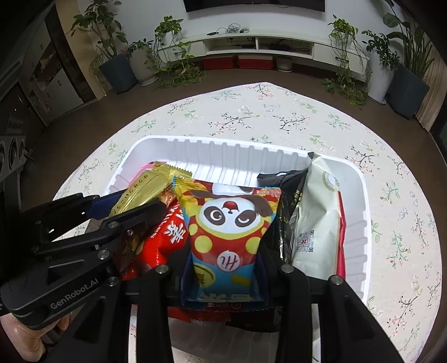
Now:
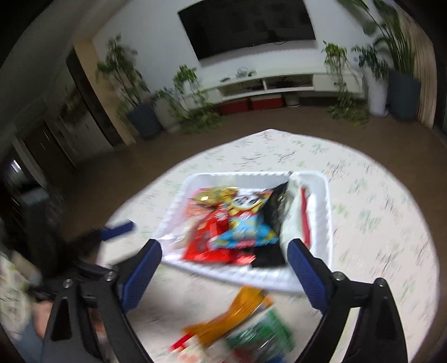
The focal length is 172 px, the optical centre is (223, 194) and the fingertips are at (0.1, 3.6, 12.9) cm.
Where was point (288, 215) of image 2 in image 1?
[310, 242]
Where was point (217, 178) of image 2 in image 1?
[178, 146]
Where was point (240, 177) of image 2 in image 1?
[217, 147]
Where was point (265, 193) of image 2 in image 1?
[269, 196]
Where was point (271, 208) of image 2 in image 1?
[280, 225]
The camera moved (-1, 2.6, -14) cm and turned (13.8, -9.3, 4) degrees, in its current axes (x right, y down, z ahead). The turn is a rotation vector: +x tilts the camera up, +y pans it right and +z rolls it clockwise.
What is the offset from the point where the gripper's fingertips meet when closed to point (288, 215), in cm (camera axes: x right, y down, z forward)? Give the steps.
Same point in image 1: (310, 242)
Lens distortion: noticeable, but triangulation still works here
Corrected for the turn = (310, 242) rotated by (-13.8, 9.3, -4) degrees = (367, 291)
Shift in x = 367 - 288 = 79 px
Pixels from centre = 367 - 223 = 144 px
Depth = (focal length * move right - pixels from centre * move ahead) / shift = (172 * (-1) - 144 * (-14)) / 79 = (-172 - (-2016)) / 79 = 1844 / 79 = 23.3 cm
Right of the camera: about 9.4 cm
Down from the camera: about 3.1 cm
From the fingertips = (right, down, depth) - fingertips = (9.4, 3.1, 23.3) - (0.1, 3.6, 12.9) = (9.3, -0.5, 10.4) cm
Would closing now pinch that exact spot? no
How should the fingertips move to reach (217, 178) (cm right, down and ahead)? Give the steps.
Same point in image 1: (178, 146)
Lens distortion: too large to triangulate
Depth: about 34.9 cm
Right of the camera: about -1.4 cm
Down from the camera: about -3.2 cm
From the fingertips = (right, down, depth) - fingertips = (-1.4, -3.2, 34.9) - (0.1, 3.6, 12.9) = (-1.5, -6.8, 22.0) cm
Would closing now pinch that exact spot? no
